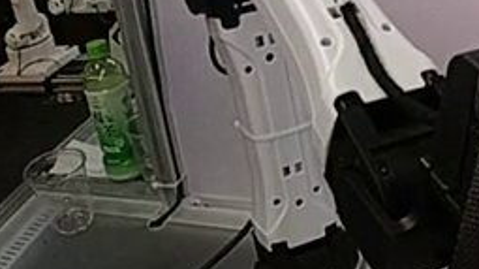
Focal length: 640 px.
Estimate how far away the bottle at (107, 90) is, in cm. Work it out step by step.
Physical size ≈ 20.6 cm
Opposite edges: (95, 40), (129, 179)
Size in pixels = √((129 - 95)² + (179 - 40)²) = 143 px
Distance from the camera = focal length × physical size / size in pixels = 640 × 20.6 / 143 = 92.2 cm
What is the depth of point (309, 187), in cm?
50.7
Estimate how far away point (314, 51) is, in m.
0.307
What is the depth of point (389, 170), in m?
0.262
